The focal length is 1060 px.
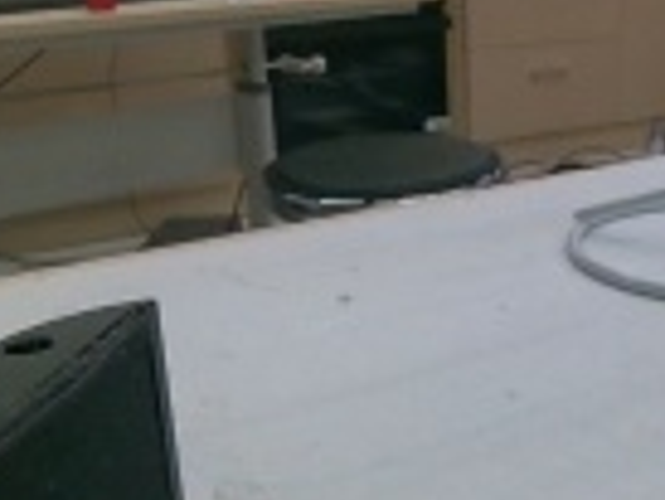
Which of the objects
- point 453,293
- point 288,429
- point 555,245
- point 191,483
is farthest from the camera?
point 555,245

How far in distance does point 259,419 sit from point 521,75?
2710 mm

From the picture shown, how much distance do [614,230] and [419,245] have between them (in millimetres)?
86

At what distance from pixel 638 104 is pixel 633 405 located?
9.634ft

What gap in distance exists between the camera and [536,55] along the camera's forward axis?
114.40 inches

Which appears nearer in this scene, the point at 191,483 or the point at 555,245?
the point at 191,483

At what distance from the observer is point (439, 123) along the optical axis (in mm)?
2934

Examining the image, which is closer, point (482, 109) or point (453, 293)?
point (453, 293)

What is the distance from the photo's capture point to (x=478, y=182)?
4.405 ft

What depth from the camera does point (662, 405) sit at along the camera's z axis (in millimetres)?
289

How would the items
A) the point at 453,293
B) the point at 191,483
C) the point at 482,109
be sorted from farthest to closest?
the point at 482,109, the point at 453,293, the point at 191,483

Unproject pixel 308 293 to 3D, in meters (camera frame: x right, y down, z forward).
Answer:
(-0.007, 0.016, 0.399)

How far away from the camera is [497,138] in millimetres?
2932

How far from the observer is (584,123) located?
3.021m

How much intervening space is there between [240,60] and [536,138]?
3.758 ft

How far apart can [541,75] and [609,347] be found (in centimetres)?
269.8

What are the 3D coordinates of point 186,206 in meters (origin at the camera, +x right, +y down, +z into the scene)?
(-0.315, -0.098, 2.552)

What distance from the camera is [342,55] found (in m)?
2.808

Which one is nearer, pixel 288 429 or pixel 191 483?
pixel 191 483

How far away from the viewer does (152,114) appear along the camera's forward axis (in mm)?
1984

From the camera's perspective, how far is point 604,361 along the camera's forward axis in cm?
32.2

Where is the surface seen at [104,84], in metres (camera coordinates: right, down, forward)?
(-0.441, -0.331, 2.301)

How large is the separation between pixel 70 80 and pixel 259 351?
6.733ft
